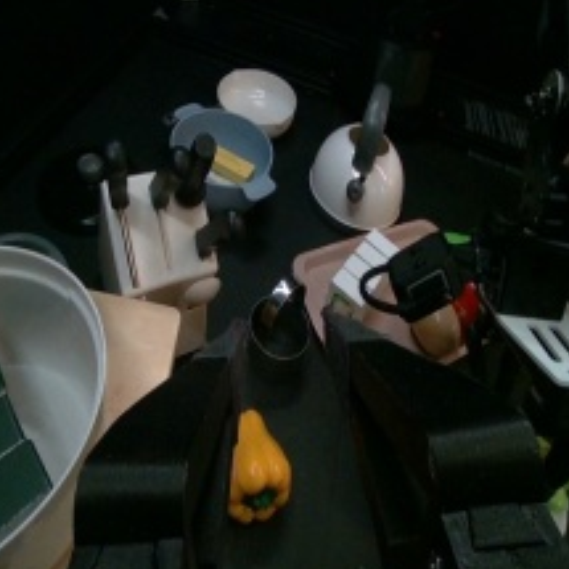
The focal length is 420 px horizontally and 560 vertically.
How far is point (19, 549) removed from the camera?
0.479ft

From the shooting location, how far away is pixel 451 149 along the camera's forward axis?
71.9 centimetres

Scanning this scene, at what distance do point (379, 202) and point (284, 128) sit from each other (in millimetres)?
182

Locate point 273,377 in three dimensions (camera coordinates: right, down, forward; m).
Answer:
(-0.010, 0.066, 0.399)

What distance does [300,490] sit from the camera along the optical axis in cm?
35.9

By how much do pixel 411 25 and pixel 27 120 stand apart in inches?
24.16

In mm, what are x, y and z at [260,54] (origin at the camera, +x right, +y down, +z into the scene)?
(-44, -322, 762)

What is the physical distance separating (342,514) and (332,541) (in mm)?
20

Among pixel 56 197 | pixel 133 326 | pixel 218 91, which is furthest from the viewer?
pixel 218 91

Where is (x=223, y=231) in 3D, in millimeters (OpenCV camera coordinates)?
(-41, -27, 278)

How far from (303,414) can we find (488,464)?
1.091 feet

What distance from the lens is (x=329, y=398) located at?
413 millimetres

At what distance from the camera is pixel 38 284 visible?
0.20 meters

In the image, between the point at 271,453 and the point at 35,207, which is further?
the point at 35,207

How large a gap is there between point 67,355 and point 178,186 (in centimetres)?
10.8

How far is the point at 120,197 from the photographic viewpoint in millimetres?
267

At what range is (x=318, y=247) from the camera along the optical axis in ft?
1.73

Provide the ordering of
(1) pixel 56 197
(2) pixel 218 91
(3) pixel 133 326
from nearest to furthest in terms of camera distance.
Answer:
(3) pixel 133 326 → (1) pixel 56 197 → (2) pixel 218 91

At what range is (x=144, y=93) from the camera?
0.63m

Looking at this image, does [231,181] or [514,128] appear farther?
[514,128]

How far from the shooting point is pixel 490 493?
7.3 centimetres

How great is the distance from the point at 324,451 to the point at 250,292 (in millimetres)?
156
